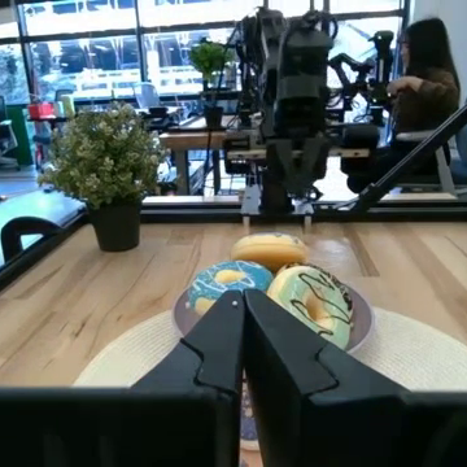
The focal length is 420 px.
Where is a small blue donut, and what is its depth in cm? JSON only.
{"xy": [234, 274], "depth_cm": 41.5}
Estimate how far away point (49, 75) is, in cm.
409.0
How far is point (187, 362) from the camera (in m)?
0.067
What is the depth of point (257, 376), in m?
0.085
